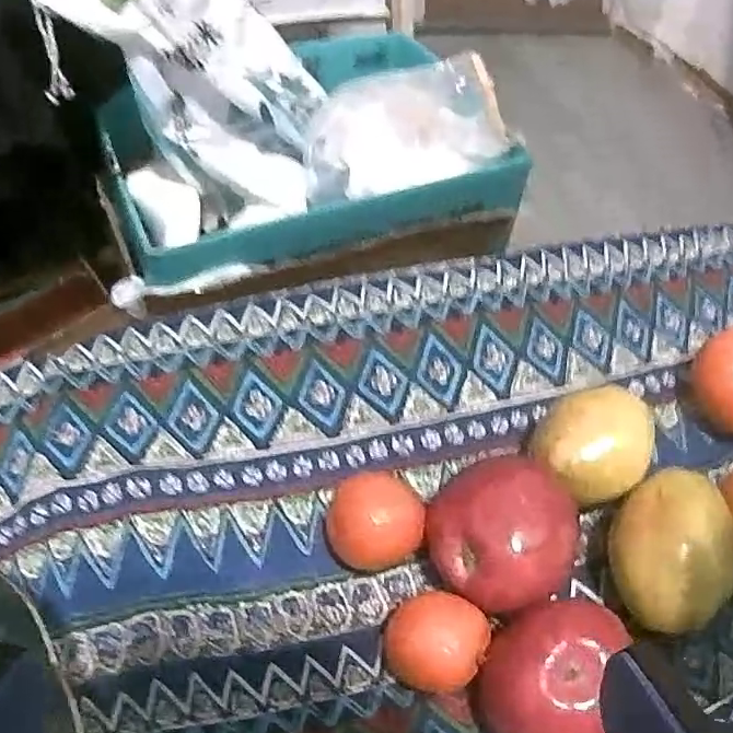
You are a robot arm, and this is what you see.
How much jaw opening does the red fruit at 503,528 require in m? 0.067 m
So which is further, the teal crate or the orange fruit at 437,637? The teal crate
